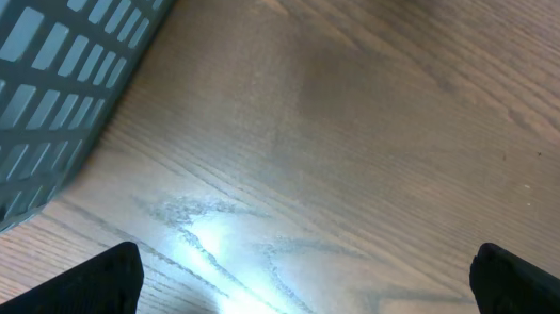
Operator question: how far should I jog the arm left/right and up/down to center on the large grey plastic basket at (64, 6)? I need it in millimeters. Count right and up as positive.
(-124, 56)
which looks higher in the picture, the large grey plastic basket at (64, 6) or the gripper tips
the large grey plastic basket at (64, 6)
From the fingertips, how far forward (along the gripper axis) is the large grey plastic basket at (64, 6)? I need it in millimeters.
118
